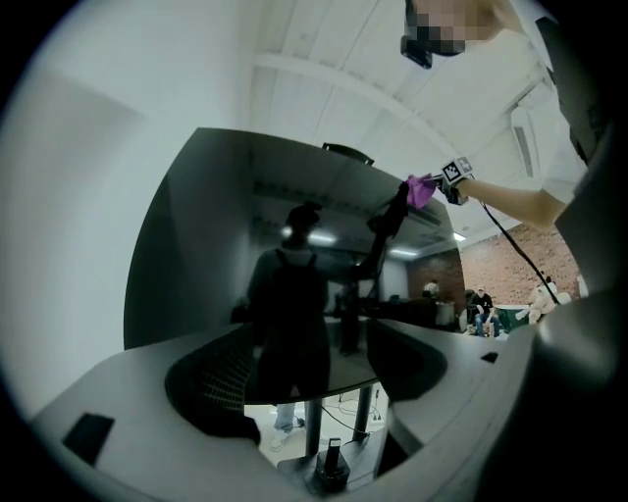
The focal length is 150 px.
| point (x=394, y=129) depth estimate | 4 feet. |
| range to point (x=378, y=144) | 5 feet. |
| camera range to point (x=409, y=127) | 4 feet. |
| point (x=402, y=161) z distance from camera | 5 feet. |
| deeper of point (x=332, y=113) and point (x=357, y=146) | Point (x=357, y=146). |
